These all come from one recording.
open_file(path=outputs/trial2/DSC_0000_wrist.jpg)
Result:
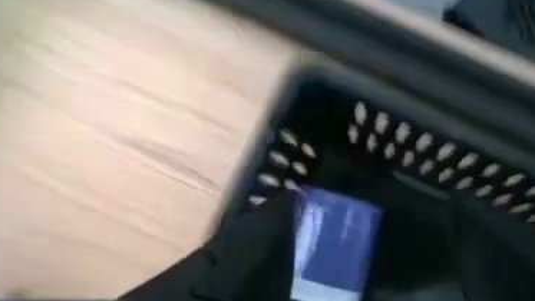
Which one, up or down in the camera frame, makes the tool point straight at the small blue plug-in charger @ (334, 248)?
down
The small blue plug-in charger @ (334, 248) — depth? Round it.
14 cm
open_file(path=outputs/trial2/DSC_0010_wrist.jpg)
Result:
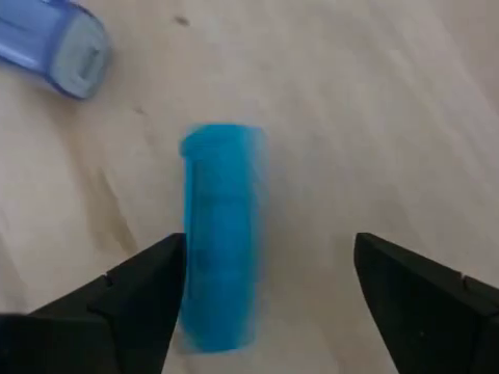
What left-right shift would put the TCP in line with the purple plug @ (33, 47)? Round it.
7 cm to the left
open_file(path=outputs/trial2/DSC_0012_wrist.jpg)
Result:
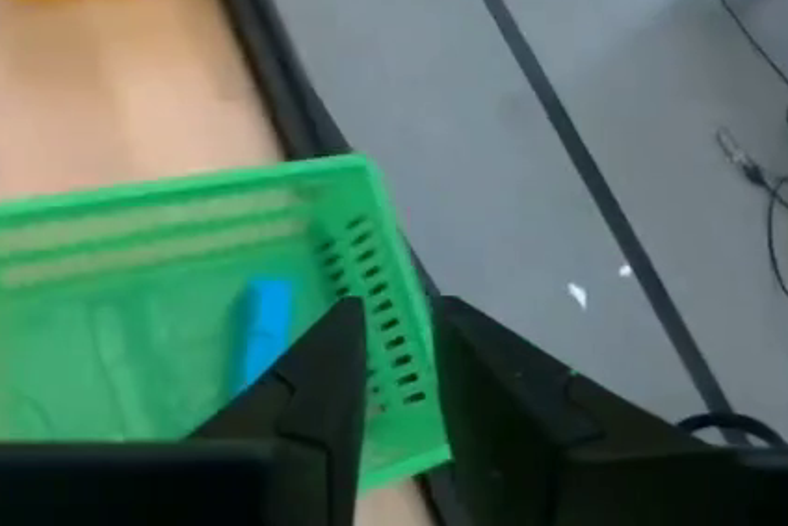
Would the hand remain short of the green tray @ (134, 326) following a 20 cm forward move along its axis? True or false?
false
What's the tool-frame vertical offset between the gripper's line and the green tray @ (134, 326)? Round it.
6 cm down
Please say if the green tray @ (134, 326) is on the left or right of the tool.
left
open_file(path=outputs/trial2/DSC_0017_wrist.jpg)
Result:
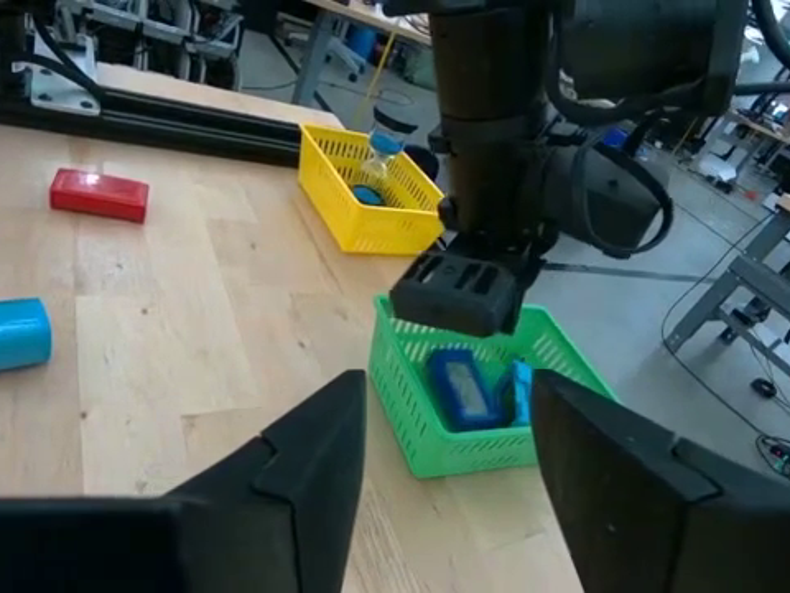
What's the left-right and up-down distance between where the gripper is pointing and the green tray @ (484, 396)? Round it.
5 cm to the right, 13 cm down
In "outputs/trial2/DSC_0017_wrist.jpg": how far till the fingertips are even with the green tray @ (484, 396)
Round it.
22 cm
